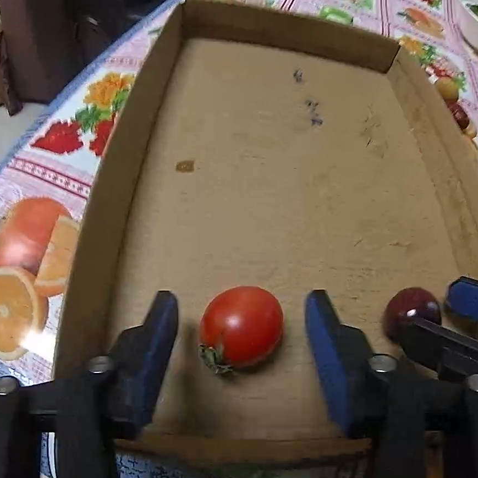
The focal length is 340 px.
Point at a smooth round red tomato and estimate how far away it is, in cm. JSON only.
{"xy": [240, 325], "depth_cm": 11.5}
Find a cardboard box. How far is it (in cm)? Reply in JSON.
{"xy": [335, 174], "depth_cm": 20.1}
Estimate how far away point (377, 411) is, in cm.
6.4
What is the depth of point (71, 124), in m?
0.20
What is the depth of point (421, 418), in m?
0.05
